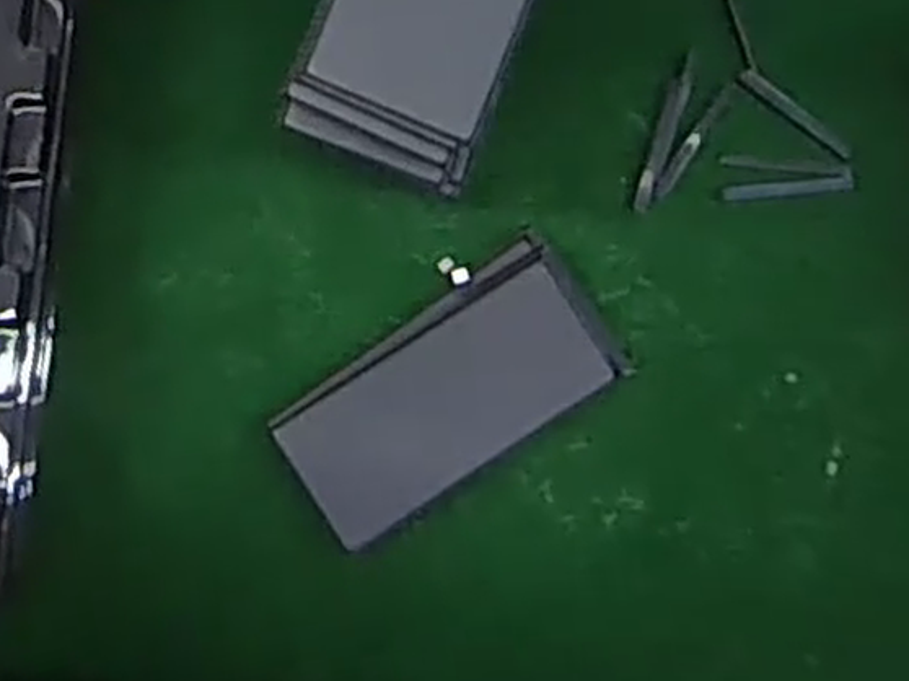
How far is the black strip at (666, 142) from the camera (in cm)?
38.2
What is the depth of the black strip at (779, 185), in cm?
38.6
